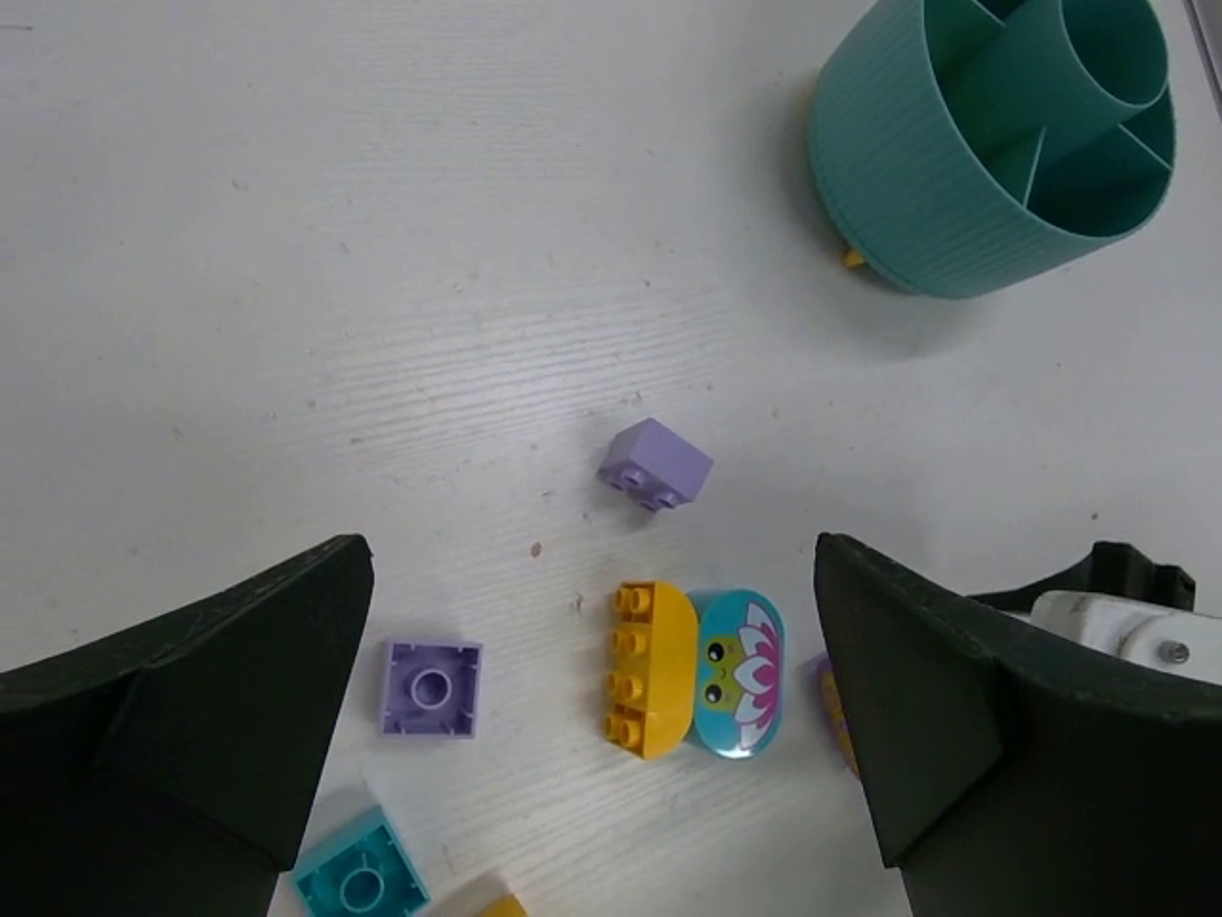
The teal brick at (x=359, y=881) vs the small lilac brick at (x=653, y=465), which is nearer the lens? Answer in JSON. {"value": "teal brick"}
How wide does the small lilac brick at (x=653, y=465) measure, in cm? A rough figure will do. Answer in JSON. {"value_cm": 4}
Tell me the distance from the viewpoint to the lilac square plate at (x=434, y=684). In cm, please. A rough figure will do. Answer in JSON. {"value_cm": 25}
